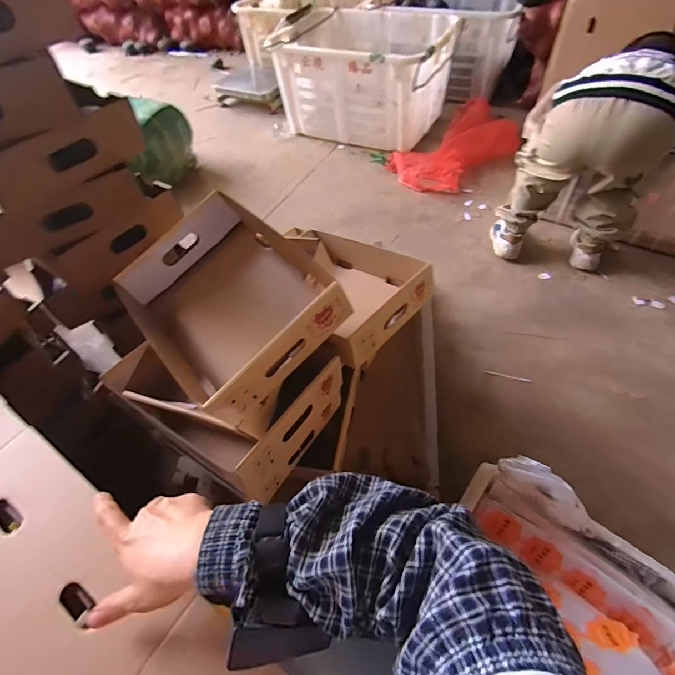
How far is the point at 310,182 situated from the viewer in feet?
4.957

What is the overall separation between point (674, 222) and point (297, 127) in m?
1.399

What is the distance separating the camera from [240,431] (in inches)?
19.94

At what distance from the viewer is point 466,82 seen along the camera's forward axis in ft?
5.791

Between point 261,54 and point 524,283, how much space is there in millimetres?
1790

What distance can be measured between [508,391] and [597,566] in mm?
417

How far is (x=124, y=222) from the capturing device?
734 mm

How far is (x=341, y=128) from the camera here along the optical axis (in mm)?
1625

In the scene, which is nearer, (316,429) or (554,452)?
(316,429)

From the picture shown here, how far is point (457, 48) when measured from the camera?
5.027 feet

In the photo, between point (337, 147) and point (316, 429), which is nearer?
point (316, 429)

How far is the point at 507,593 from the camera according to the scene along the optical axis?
221 mm

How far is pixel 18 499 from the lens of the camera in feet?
1.405

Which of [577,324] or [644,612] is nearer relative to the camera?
[644,612]

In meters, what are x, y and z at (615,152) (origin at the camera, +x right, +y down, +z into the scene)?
(0.556, -0.368, 0.790)

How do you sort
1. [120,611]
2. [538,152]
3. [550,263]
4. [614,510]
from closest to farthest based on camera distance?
[120,611] → [614,510] → [538,152] → [550,263]

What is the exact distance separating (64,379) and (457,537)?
0.730 m

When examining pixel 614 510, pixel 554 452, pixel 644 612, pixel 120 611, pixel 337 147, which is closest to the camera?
pixel 120 611

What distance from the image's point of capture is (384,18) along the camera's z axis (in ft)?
5.106

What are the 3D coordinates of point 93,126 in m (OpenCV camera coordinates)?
(-0.377, -0.325, 0.611)

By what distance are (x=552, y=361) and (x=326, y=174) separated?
42.38 inches

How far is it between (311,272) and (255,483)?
308 mm

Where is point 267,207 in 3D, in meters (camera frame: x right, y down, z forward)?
(-0.246, -0.454, 1.388)
